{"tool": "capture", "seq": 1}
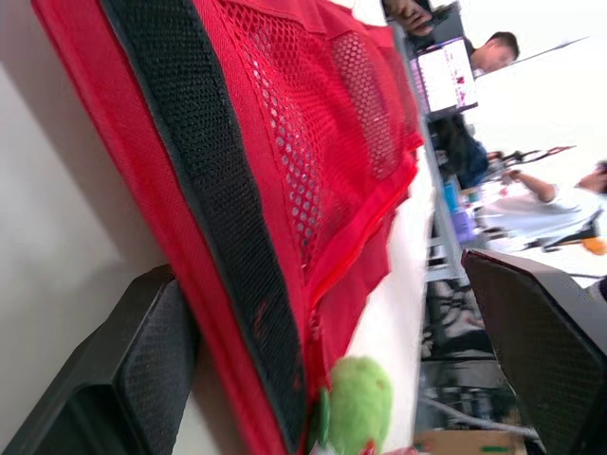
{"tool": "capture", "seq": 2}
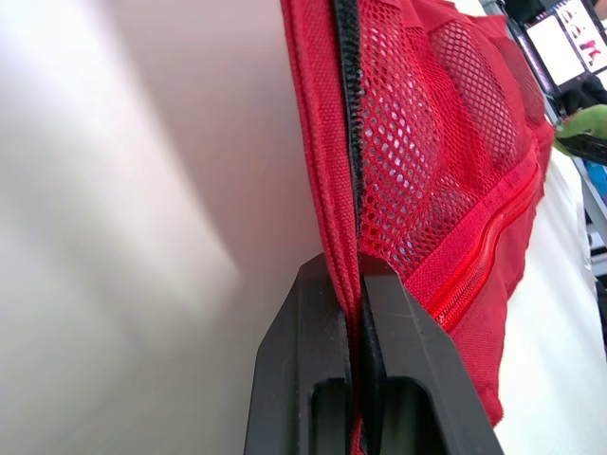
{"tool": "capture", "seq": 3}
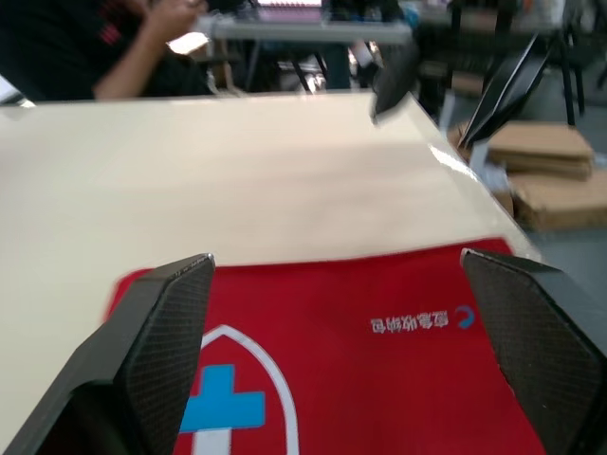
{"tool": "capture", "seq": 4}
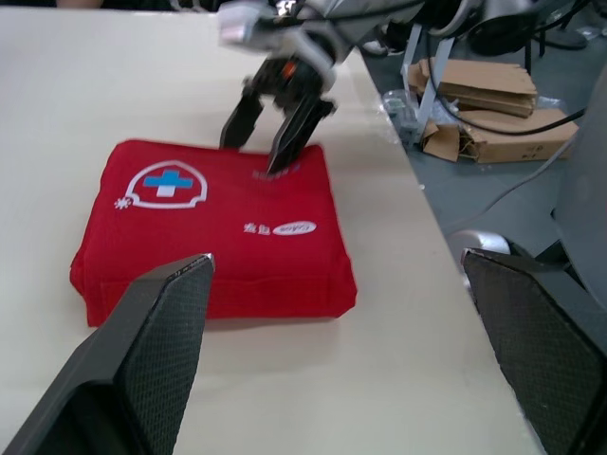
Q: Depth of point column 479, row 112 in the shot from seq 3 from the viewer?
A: 19.9cm
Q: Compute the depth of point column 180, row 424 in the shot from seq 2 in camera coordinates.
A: 6.9cm
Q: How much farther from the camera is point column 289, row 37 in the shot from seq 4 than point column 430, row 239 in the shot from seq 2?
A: 16.9cm
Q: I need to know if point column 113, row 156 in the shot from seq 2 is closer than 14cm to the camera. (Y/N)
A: Y
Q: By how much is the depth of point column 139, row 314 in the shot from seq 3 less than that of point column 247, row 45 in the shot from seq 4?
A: 22.0cm
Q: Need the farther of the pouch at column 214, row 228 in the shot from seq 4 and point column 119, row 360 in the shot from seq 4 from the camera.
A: the pouch at column 214, row 228 in the shot from seq 4
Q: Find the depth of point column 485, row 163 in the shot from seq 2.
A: 16.6cm
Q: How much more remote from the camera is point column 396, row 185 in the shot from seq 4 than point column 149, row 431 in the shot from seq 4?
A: 30.3cm
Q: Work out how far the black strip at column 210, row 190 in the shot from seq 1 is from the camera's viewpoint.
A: 8.1cm
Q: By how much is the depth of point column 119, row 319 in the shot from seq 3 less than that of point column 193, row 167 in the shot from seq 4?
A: 22.5cm
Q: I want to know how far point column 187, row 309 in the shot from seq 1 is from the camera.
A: 8.0cm
